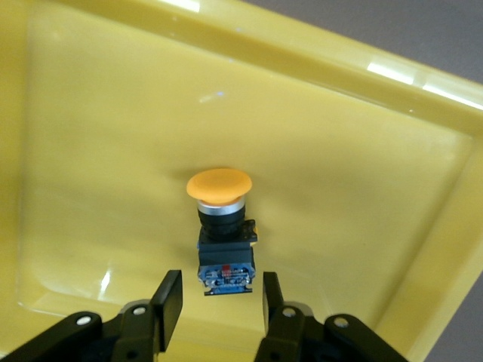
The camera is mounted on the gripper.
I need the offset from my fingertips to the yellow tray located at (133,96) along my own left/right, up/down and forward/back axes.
It needs 55 mm left, 110 mm up and 25 mm forward.
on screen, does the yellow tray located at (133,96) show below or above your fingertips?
The yellow tray located at (133,96) appears above the fingertips in the picture.
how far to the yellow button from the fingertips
It's 58 mm.
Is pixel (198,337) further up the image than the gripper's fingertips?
No.
